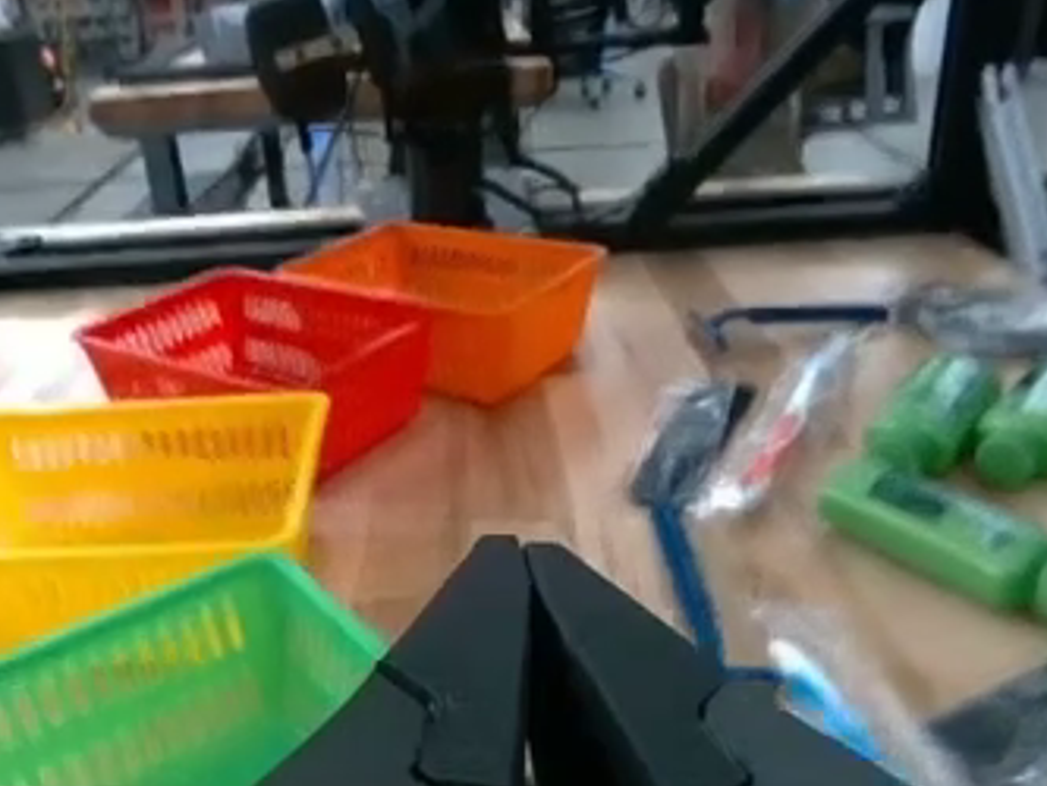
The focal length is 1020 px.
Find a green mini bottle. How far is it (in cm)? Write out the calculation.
Location: (969, 545)
Edges: (947, 585), (983, 505)
Apparent span = sqrt((983 - 947)^2 + (585 - 505)^2) = 88 px
True span ≈ 3.6 cm
Distance = focal length * true span / apparent span = 1020 * 3.6 / 88 = 41.7 cm
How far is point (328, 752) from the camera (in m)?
0.063
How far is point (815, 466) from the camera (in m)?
0.499
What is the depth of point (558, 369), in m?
0.625
